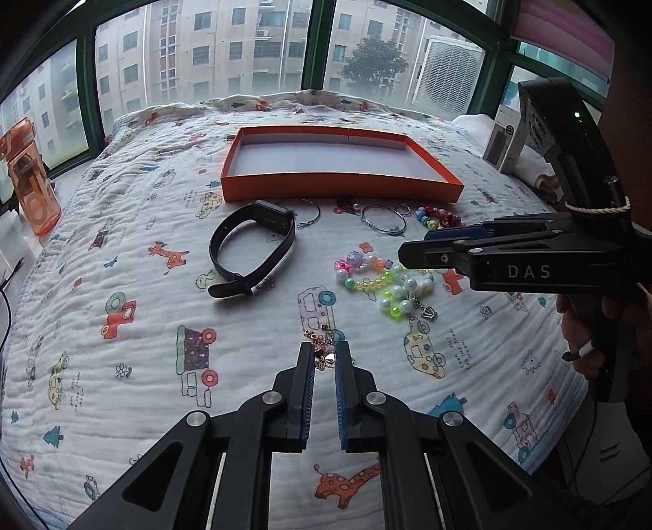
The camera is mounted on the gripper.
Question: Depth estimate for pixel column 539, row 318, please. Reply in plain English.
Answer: Pixel column 539, row 318 sits about 193 mm away.

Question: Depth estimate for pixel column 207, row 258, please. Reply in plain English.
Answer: Pixel column 207, row 258 sits about 193 mm away.

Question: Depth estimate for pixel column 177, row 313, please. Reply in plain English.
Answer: Pixel column 177, row 313 sits about 157 mm away.

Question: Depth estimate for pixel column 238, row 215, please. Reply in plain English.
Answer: Pixel column 238, row 215 sits about 212 mm away.

